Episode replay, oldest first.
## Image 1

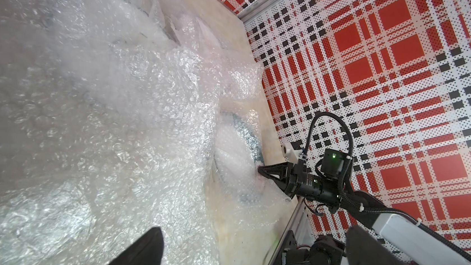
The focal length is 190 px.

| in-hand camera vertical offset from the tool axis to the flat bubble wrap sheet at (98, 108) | Up: 0.8 centimeters. |
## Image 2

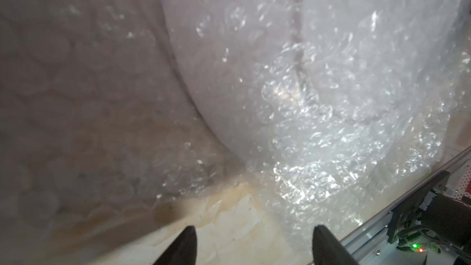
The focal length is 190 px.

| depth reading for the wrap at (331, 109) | 10.5 centimeters. |
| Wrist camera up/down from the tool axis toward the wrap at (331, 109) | Up. |
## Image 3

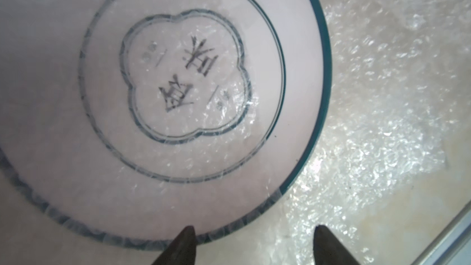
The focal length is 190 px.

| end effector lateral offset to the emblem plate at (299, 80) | Right: 3.2 centimeters. |
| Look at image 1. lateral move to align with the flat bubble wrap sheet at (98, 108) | Left: 18.3 centimeters. |
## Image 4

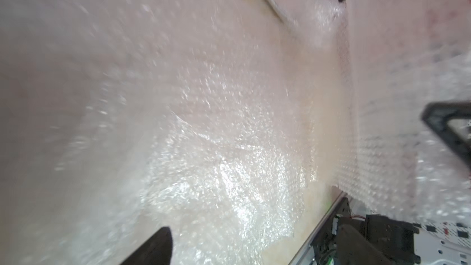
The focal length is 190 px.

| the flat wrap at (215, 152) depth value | 23.7 centimeters. |
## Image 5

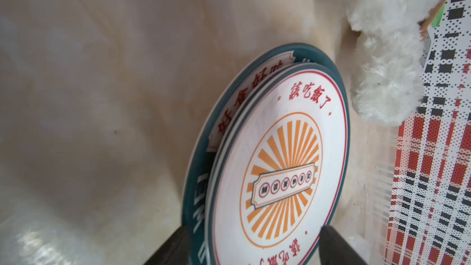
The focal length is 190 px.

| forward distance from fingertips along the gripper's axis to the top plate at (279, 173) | 6.6 centimeters. |
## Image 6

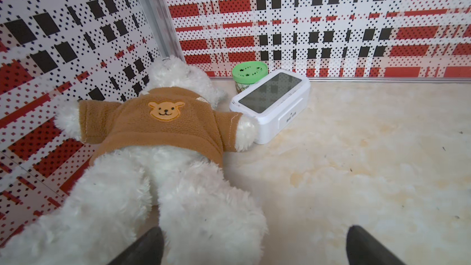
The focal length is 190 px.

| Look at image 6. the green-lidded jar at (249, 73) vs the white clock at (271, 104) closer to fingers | The white clock. |
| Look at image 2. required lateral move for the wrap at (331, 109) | Right. |
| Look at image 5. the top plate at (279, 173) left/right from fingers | Right: 2.3 centimeters. |
